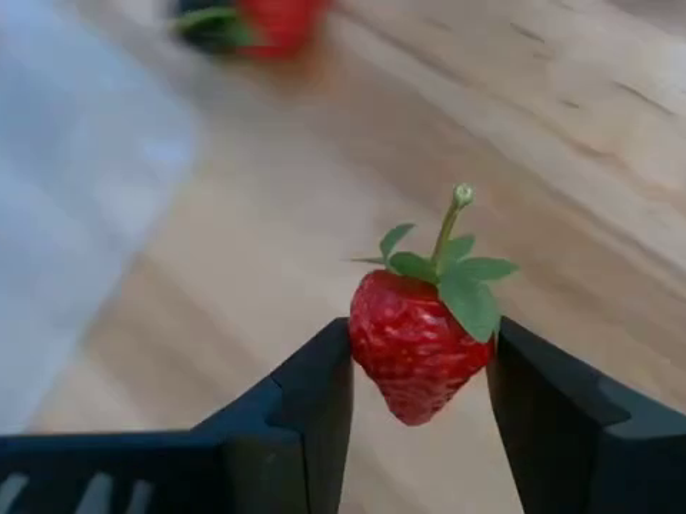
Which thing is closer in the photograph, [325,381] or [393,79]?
[325,381]

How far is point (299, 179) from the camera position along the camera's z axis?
17.6 cm

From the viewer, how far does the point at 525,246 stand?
0.148m

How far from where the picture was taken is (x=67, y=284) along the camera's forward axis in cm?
20.9

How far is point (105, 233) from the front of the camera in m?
0.204

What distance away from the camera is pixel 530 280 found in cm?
14.7

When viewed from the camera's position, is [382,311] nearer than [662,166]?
Yes

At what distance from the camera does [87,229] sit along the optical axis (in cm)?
20.7

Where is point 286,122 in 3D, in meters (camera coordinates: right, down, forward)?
(-0.021, -0.051, 0.179)

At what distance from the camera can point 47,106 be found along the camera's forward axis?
218mm

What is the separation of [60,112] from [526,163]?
0.200 metres

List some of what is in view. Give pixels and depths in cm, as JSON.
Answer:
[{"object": "strawberry", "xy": [416, 329], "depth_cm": 8.9}]

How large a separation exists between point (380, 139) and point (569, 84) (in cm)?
6.5

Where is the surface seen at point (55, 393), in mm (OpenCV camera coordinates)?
(-123, 58, 208)

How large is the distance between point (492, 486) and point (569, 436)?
99mm

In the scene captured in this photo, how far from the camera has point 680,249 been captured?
0.435ft

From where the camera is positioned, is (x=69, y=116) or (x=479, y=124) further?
(x=69, y=116)

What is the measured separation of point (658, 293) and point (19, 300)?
0.254 meters
